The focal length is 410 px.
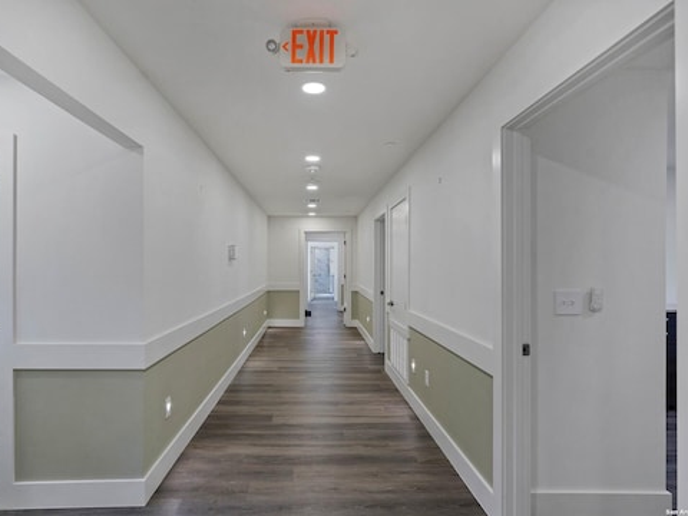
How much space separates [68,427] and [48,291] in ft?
2.49

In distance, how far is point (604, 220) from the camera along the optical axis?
2311 mm

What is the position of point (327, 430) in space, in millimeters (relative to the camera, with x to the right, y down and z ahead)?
(-148, 1426, 3361)

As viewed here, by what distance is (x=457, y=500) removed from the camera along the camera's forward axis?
2439 millimetres

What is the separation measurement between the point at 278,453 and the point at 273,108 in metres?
2.42

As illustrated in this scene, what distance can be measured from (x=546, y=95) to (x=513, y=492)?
1872 mm

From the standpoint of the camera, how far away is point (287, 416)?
3659 mm

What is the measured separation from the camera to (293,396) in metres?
4.23

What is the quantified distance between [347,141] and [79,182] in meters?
2.06

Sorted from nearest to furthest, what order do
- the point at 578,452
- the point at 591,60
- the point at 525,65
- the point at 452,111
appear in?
the point at 591,60 → the point at 525,65 → the point at 578,452 → the point at 452,111

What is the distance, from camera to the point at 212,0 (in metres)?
1.56

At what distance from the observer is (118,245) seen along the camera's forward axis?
217cm

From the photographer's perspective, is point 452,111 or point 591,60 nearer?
point 591,60

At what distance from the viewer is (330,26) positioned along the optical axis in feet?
5.77

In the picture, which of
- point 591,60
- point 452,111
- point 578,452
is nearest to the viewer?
point 591,60

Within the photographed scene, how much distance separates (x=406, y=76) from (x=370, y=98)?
1.06ft

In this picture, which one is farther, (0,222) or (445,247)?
(445,247)

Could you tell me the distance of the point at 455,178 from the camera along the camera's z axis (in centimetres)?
286

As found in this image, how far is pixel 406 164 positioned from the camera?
167 inches

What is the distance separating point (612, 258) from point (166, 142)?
270cm

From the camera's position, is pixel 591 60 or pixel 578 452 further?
pixel 578 452

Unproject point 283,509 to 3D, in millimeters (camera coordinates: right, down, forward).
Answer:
(-349, 1410, 2260)

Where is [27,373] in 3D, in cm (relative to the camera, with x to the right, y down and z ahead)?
(-173, 63, 209)
